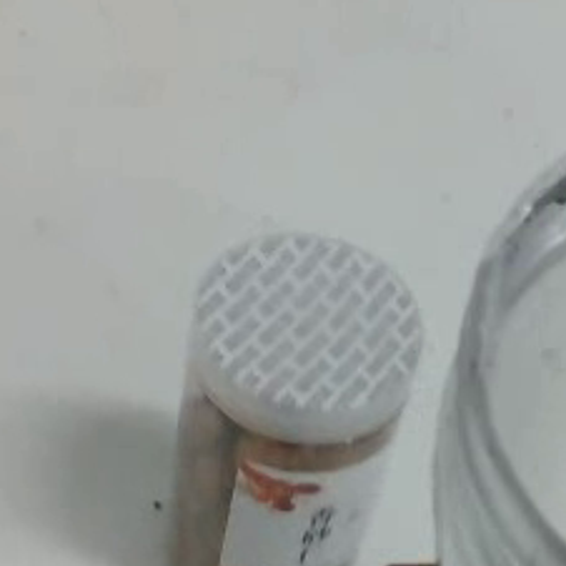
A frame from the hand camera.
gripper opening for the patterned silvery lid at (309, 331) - 6.0 cm
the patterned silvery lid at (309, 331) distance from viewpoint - 41.1 cm
